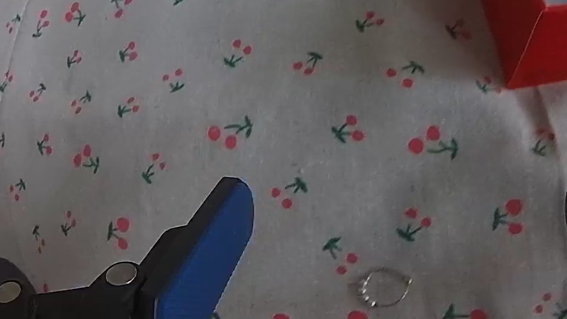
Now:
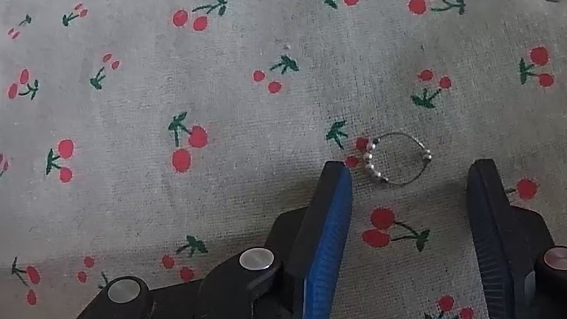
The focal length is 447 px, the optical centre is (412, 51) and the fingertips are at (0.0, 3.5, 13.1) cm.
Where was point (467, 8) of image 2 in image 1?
[458, 153]
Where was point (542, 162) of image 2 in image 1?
[493, 299]
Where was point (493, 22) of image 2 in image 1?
[478, 171]
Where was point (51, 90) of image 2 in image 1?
[110, 170]
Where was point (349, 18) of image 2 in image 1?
[354, 152]
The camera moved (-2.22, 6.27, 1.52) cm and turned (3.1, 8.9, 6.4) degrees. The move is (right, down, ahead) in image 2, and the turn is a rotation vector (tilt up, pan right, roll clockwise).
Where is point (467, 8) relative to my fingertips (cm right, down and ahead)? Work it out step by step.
Same point in image 1: (458, 153)
Lens distortion: small
Corrected for the turn = (458, 153) rotated by (-3.1, -8.9, -6.4) degrees = (401, 176)
Parallax in y = 176 - 8 = 168 px
Pixels from centre = 176 - 51 = 125 px
Depth = (focal length * move down - pixels from centre * move ahead) / parallax = (447 * 6.27 - 125 * 1.52) / 168 = (2802.69 - 190) / 168 = 2612.69 / 168 = 15.6 cm
Right of the camera = (x - centre x) * depth / focal length = (467 - 412) * 15.6 / 447 = 1.9 cm
Down from the camera = (y - centre y) * depth / focal length = (8 - 51) * 15.6 / 447 = -1.5 cm
Offset = (right, down, depth) - fingertips = (1.9, -1.5, 15.6) - (0.0, 3.5, 13.1) = (1.9, -5.0, 2.5) cm
Between the fingers? no
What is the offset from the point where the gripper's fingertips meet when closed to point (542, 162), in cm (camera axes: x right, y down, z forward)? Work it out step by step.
Same point in image 1: (493, 299)
Lens distortion: too large to triangulate
Depth ≈ 12.4 cm
Right of the camera ≈ 3.8 cm
Down from the camera ≈ 3.2 cm
Offset = (right, down, depth) - fingertips = (3.8, 3.2, 12.4) - (0.0, 3.5, 13.1) = (3.8, -0.3, -0.7) cm
Between the fingers? maybe
